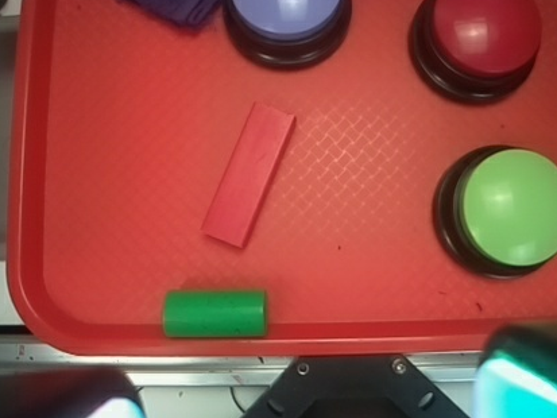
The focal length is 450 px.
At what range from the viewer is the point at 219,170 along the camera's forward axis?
29.6cm

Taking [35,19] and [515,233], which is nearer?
[515,233]

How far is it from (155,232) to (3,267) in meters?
0.11

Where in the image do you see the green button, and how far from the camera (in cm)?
[515,205], 24.7 cm

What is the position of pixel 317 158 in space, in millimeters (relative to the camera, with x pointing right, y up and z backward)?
(25, 33, -293)

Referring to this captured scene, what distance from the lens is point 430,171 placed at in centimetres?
28.7

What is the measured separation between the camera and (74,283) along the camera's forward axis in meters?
0.29

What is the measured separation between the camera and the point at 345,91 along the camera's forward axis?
0.30 meters

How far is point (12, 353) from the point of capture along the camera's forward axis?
291 mm

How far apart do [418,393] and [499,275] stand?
3.44 inches

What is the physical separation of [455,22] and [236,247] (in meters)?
0.19

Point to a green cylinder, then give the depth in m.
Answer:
(216, 313), 0.259 m

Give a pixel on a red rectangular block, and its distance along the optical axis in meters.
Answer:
[250,171], 0.283 meters

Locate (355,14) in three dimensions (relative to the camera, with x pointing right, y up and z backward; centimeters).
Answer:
(5.2, 13.4, -30.5)

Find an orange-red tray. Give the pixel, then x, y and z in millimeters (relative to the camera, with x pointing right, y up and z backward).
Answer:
(55, 147), at (-148, 41, -303)

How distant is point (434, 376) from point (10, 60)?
14.09 inches

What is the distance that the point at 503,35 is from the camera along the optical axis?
0.852 feet

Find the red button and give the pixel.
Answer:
(486, 22)

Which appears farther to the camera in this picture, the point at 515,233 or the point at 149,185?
the point at 149,185

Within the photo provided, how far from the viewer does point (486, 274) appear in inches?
10.75

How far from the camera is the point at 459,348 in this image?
25.9cm
